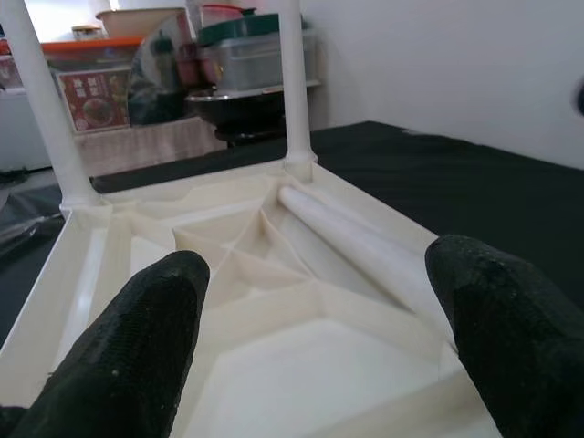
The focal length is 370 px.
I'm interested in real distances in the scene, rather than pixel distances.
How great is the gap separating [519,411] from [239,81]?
110.9 cm

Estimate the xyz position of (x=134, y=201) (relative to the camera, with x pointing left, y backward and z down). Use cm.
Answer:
(23.3, -53.6, -2.6)

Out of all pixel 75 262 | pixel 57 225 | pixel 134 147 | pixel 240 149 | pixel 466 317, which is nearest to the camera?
pixel 466 317

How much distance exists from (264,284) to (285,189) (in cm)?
21.5

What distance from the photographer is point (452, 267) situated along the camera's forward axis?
0.090 meters

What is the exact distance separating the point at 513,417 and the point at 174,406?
6.5 cm

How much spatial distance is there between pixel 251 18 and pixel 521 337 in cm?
112.4

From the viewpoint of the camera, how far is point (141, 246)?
0.460m

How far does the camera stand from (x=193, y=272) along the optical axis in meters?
0.092

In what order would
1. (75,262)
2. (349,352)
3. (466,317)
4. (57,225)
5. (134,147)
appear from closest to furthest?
(466,317)
(349,352)
(75,262)
(57,225)
(134,147)

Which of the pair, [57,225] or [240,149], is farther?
[240,149]

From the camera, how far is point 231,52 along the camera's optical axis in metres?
1.032

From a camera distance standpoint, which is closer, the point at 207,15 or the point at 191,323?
the point at 191,323

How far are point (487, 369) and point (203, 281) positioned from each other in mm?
68

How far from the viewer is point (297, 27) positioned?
53.7 centimetres

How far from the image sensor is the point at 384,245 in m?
0.295

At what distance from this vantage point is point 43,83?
1.442ft

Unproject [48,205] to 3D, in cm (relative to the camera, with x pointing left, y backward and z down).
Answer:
(42.1, -63.1, -2.3)

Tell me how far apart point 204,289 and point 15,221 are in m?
0.643

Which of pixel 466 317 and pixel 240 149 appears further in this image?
pixel 240 149

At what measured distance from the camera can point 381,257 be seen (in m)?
0.286

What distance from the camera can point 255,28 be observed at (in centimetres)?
103.2

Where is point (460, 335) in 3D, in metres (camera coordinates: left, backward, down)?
(-0.037, -0.085, 0.026)
